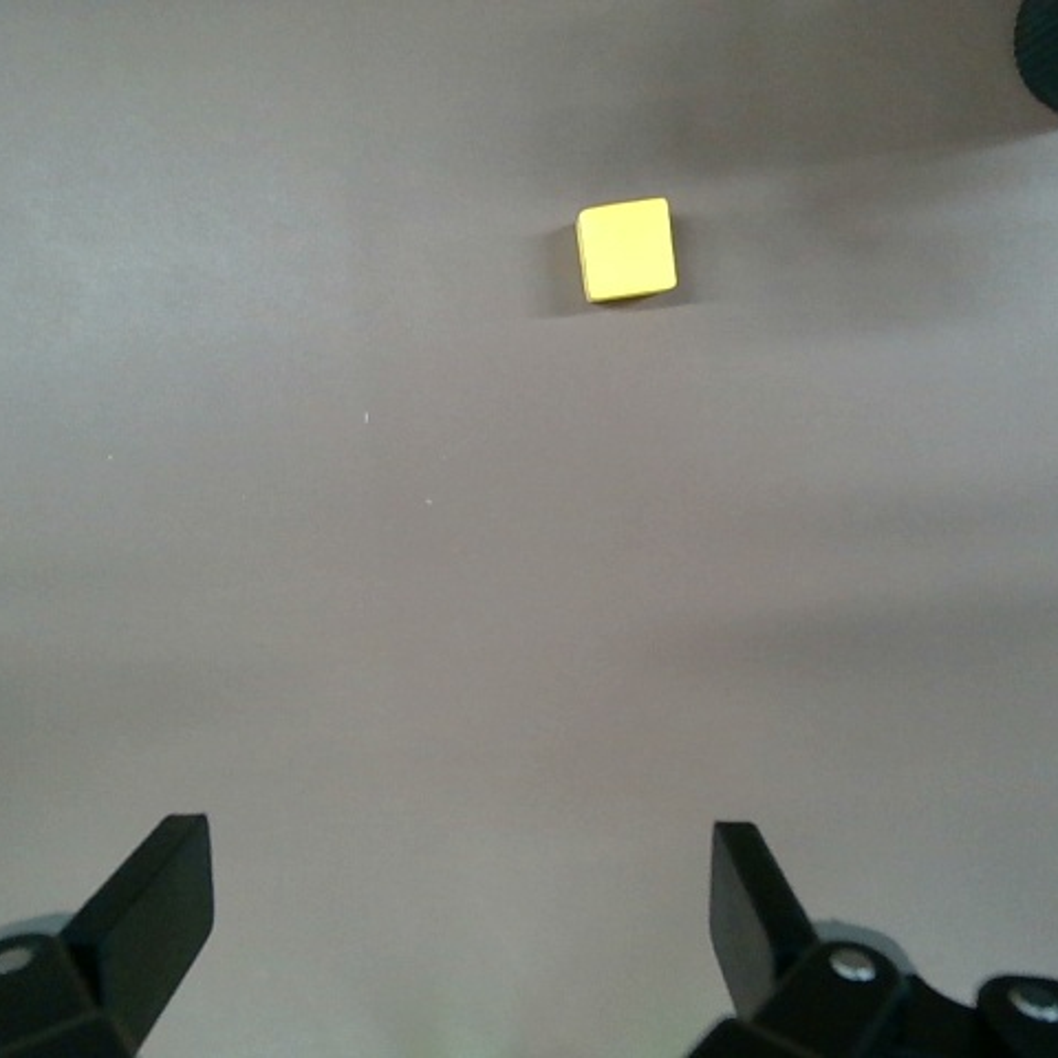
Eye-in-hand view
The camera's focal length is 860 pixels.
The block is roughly 0.054m across.
